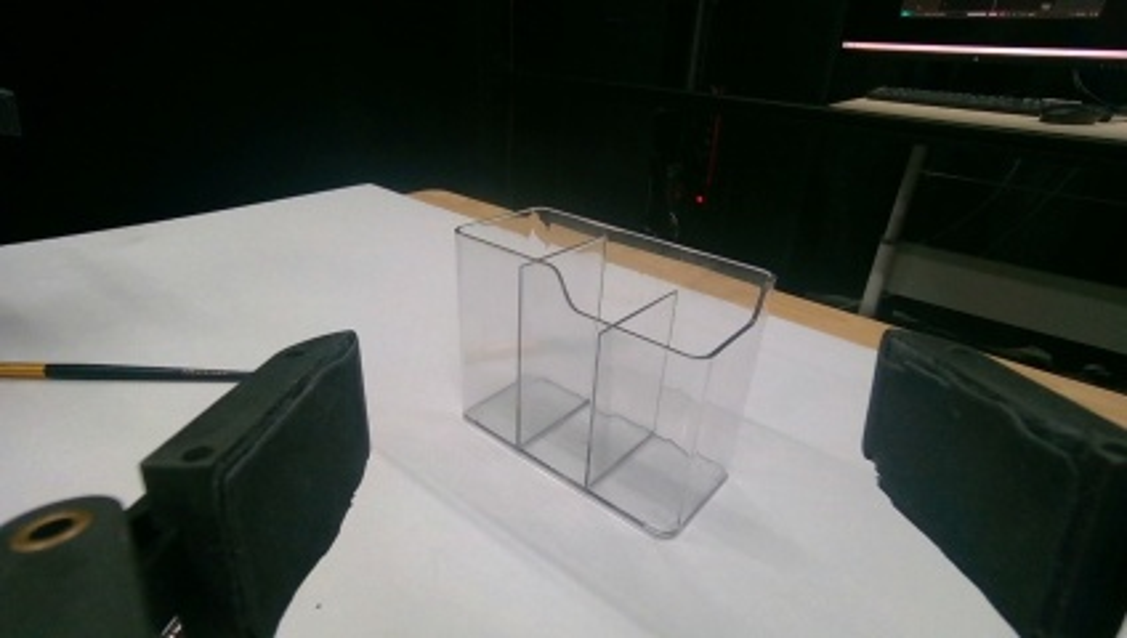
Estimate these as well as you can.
In reality, the organizer at <612, 365> is 13.4 cm wide.
A string stretched from the organizer at <612, 365> to the keyboard at <982, 102> would measure 135.9 cm.
From the look of it, the organizer at <612, 365> is 21.8 cm from the camera.
